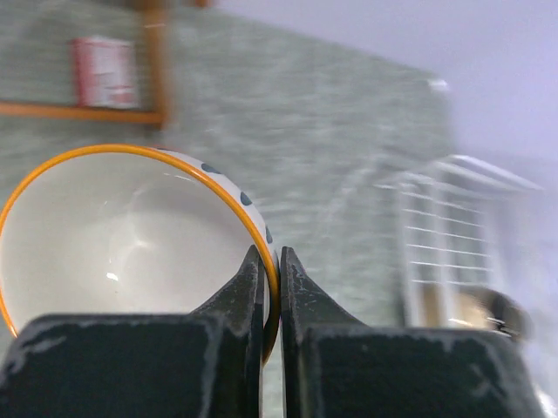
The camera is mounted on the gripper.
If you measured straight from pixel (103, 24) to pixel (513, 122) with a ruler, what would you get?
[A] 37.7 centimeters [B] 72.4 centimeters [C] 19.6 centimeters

B

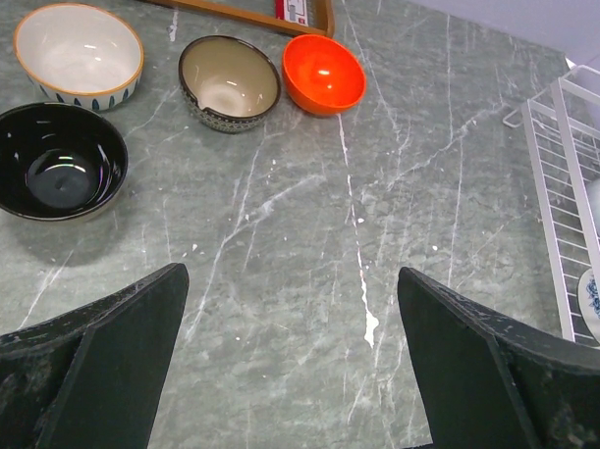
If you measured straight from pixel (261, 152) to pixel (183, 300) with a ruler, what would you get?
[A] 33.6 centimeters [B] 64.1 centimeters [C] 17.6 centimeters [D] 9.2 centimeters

A

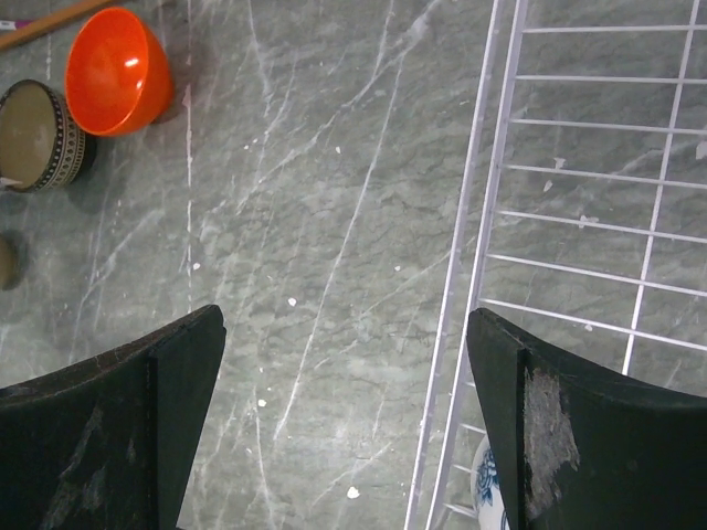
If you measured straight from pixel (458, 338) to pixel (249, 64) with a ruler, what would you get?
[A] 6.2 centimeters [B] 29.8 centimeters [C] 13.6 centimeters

B

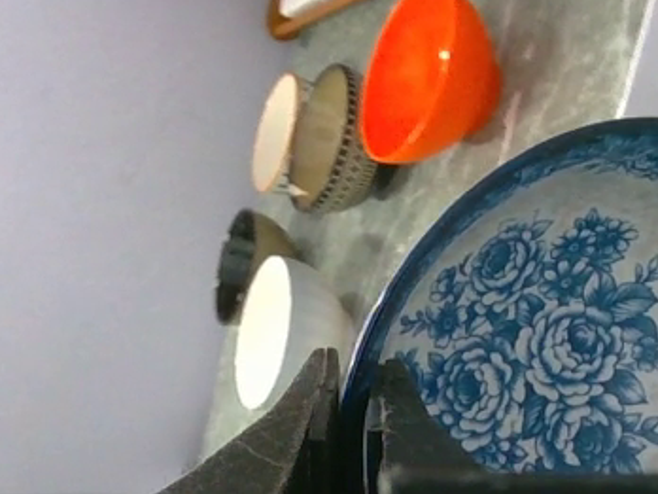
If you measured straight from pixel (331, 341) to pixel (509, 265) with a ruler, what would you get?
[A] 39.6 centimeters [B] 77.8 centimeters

A

